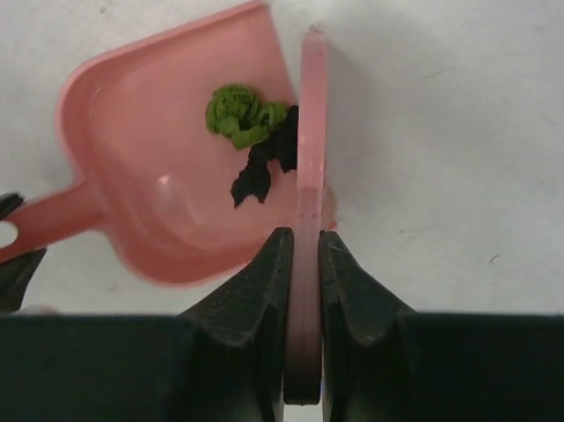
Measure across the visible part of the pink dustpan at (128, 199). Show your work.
Real span ≈ 13.1 cm
Edges: (82, 65), (156, 280)
Apparent span = √((156 − 82)² + (280 − 65)²) = 227 px
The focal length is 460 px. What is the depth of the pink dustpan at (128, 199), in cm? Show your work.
Distance = focal length × real span ÷ apparent span = 460 × 13.1 ÷ 227 = 26.5 cm
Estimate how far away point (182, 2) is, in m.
0.250
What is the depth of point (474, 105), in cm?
26.4
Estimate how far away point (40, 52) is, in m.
0.264
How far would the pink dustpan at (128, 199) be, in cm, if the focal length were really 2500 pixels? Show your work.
Distance = focal length × real span ÷ apparent span = 2500 × 13.1 ÷ 227 = 144.3 cm
